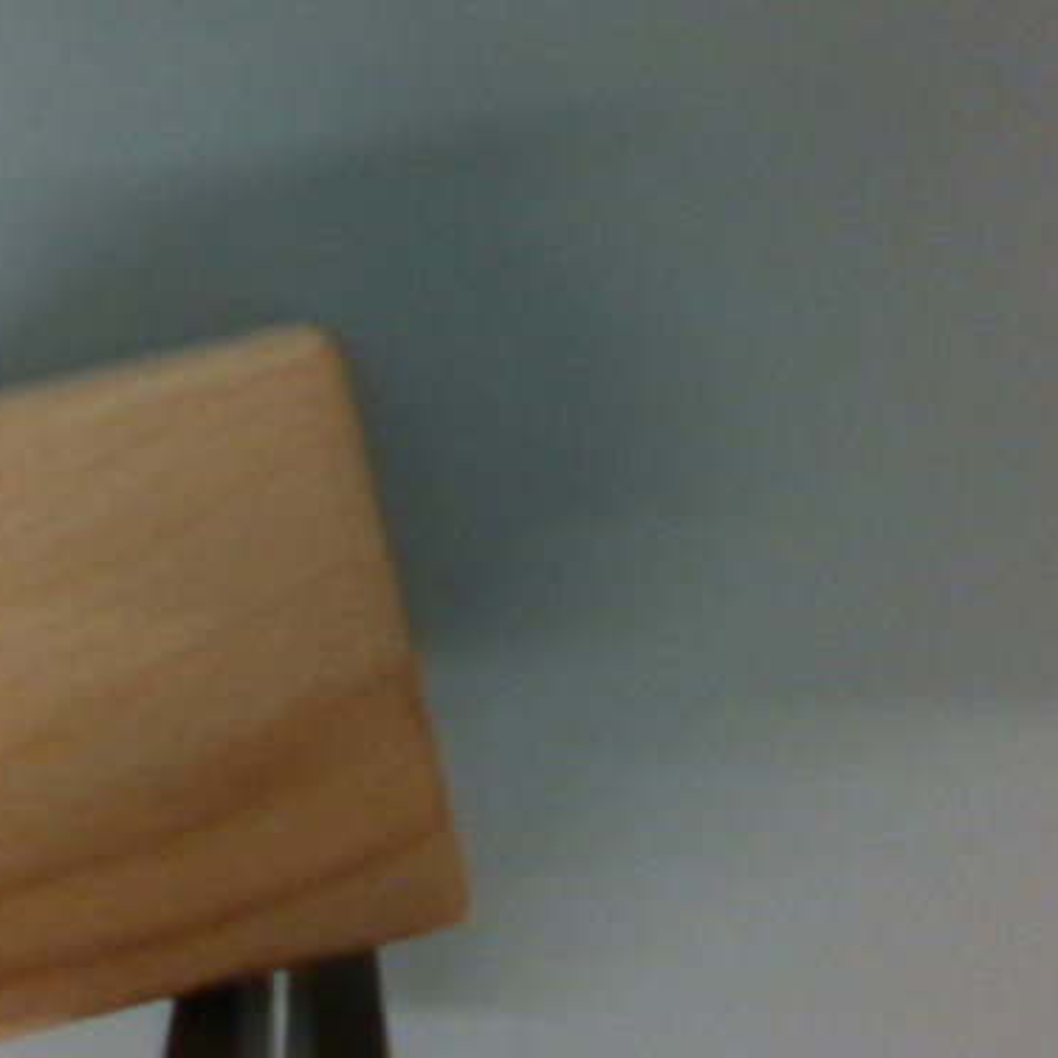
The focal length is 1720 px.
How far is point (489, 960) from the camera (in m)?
0.164
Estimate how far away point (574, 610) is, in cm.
16.2
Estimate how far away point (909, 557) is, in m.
0.162
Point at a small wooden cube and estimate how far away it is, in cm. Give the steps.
Location: (83, 622)
Edges: (22, 391), (170, 994)
Apparent size = √((170 - 22)² + (994 - 391)²) = 621 px
True size ≈ 4.2 cm
Depth = focal length · true size / apparent size = 1720 · 4.2 / 621 = 11.6 cm
